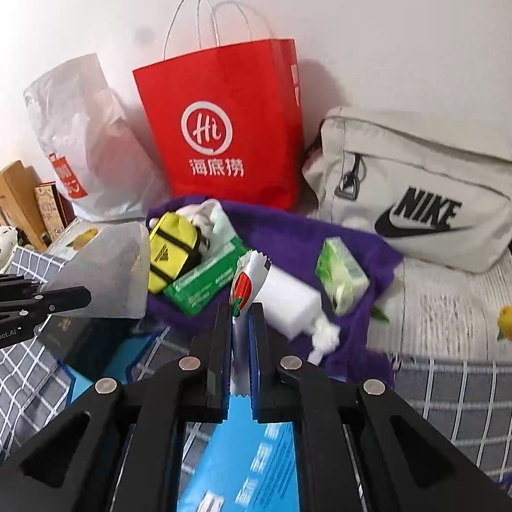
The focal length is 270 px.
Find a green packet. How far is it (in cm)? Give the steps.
Pixel: (207, 277)
Edge pixels: (199, 264), (220, 291)
Size in the image = sqrt((220 - 199)^2 + (291 - 264)^2) = 34 px
Real size: about 4.5 cm
Distance = focal length * real size / size in the image = 270 * 4.5 / 34 = 35.7 cm
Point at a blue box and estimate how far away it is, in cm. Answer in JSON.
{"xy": [256, 460], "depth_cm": 14.1}
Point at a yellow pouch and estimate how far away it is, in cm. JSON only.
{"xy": [172, 251], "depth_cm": 35.0}
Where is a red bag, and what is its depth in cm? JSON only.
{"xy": [225, 124], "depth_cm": 34.9}
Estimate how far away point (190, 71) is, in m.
0.310
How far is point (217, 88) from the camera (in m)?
0.315
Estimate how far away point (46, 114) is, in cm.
32.8
